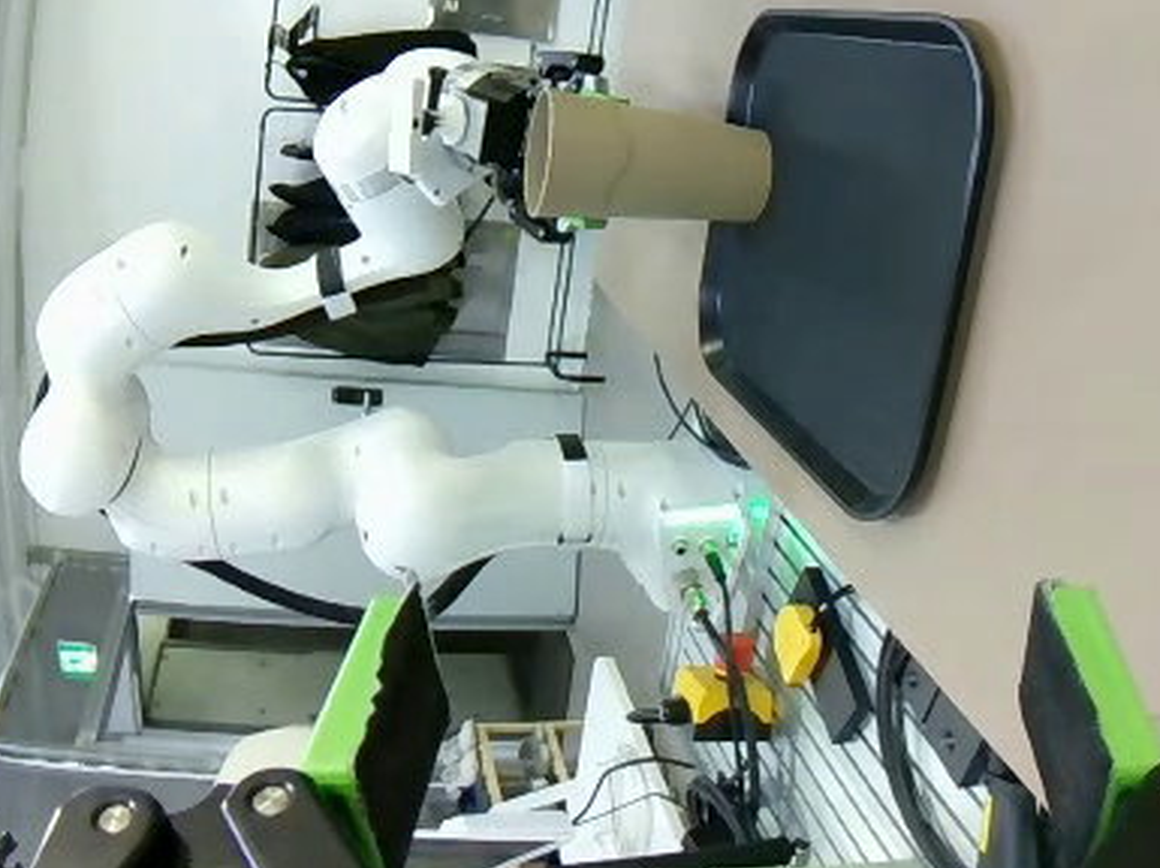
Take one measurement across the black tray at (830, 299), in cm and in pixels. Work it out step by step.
Physical size ~ 26.3 cm
Opposite edges: (807, 466), (876, 16)
Size in pixels = sqrt((876 - 807)**2 + (466 - 16)**2) = 455 px
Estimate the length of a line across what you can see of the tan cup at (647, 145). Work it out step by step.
Physical size ~ 6.9 cm
Opposite edges: (646, 214), (649, 109)
Size in pixels = sqrt((649 - 646)**2 + (214 - 109)**2) = 105 px
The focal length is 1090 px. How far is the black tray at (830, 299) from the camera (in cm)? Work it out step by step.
Distance from the camera = focal length * physical size / size in pixels = 1090 * 26.3 / 455 = 63.0 cm
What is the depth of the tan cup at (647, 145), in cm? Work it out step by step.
Distance from the camera = focal length * physical size / size in pixels = 1090 * 6.9 / 105 = 71.6 cm
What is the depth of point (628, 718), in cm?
122.1
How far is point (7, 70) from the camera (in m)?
3.45
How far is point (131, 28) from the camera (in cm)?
379.7
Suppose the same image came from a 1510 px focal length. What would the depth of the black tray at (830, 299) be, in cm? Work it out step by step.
Distance from the camera = focal length * physical size / size in pixels = 1510 * 26.3 / 455 = 87.3 cm
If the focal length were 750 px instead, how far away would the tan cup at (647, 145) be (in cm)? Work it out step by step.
Distance from the camera = focal length * physical size / size in pixels = 750 * 6.9 / 105 = 49.3 cm
